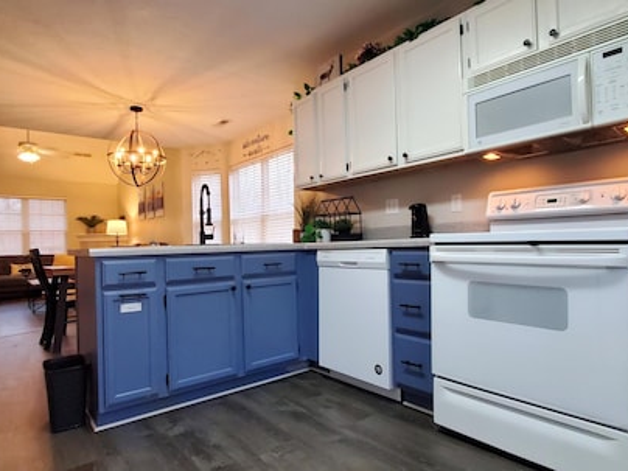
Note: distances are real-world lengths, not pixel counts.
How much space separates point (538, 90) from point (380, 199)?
1.37 meters

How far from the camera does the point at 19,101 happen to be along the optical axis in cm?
419

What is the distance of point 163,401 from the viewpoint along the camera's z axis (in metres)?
2.30

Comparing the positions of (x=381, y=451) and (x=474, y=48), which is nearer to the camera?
(x=381, y=451)

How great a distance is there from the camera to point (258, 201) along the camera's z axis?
556cm

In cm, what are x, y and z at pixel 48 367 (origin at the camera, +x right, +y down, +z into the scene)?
(-138, 69, 217)

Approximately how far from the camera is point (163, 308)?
2240mm

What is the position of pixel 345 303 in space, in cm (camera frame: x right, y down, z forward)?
(20, 42, 255)

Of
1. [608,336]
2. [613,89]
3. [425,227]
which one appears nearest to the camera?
[608,336]

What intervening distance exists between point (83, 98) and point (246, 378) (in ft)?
10.9

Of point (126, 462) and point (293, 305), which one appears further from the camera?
point (293, 305)

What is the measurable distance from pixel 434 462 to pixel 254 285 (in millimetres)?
1420

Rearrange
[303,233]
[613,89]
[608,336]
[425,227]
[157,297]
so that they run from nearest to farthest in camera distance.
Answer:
[608,336], [613,89], [157,297], [425,227], [303,233]

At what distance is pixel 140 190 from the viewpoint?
8272mm

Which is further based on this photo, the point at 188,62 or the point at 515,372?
the point at 188,62

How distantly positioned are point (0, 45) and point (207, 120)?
7.41ft

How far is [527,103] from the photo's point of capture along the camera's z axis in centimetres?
201

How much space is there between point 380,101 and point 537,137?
109 centimetres

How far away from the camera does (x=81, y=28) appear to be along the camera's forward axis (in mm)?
2864

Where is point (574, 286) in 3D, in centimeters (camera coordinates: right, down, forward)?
(97, 19, 154)

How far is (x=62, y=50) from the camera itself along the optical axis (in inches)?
125

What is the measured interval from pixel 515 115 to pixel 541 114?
0.12 meters

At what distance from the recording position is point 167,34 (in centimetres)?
299
